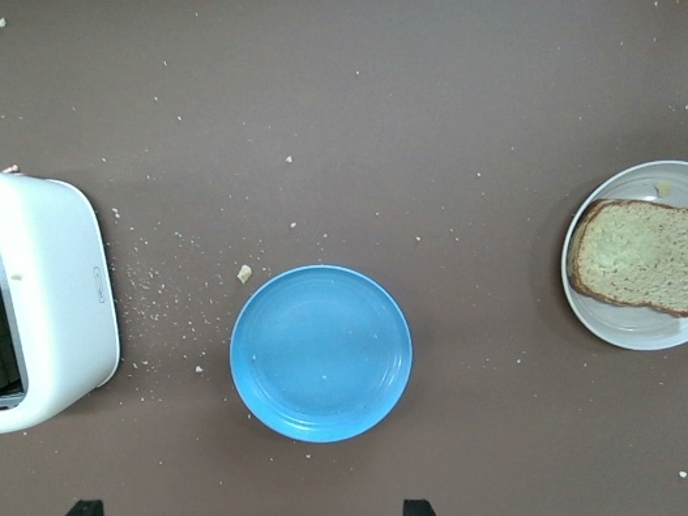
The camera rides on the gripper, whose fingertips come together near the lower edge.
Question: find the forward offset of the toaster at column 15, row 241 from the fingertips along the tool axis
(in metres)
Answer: Approx. 0.246m.

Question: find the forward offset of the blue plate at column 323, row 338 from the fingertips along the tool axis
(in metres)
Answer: Approx. 0.402m.

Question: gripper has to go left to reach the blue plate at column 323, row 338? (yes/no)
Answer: No

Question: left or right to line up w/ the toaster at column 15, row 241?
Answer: Left, I think.

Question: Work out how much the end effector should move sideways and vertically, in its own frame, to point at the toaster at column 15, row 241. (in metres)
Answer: Move the gripper 0.208m to the left and 0.103m up.

